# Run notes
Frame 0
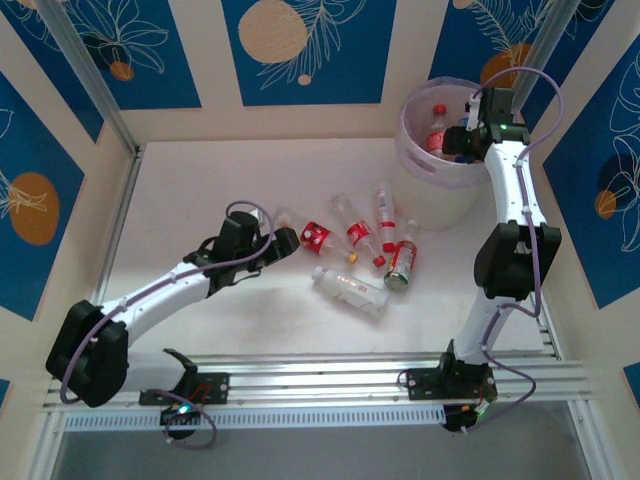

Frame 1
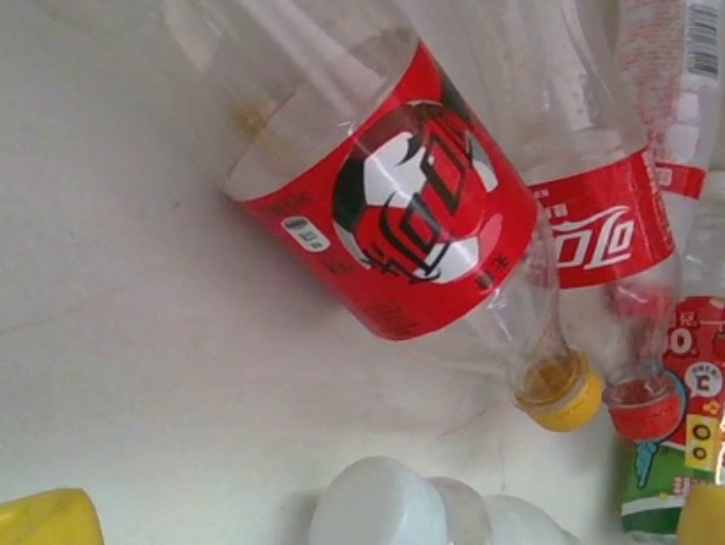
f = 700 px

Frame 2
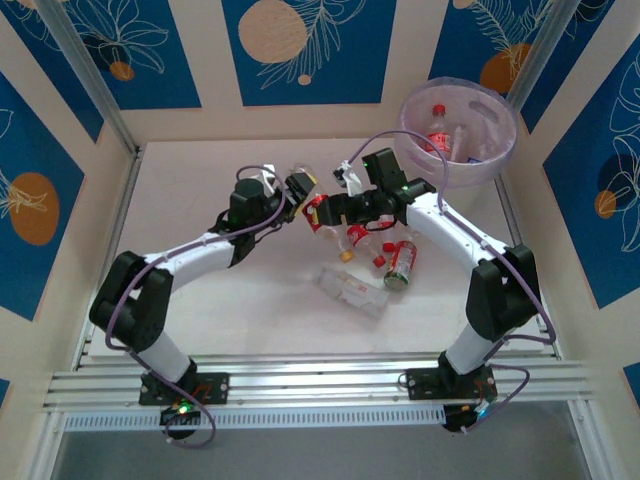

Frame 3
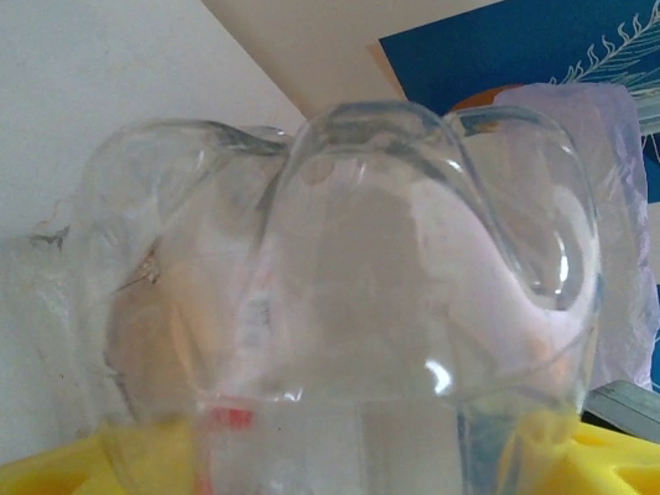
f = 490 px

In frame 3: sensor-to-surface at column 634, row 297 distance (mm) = 265
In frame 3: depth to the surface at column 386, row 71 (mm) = 578
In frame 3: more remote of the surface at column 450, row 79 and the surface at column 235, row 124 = surface at column 450, row 79
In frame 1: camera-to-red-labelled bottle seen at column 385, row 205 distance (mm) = 179
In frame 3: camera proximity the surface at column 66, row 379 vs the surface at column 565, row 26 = surface at column 66, row 379
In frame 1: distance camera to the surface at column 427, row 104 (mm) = 179
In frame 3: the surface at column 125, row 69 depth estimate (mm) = 342
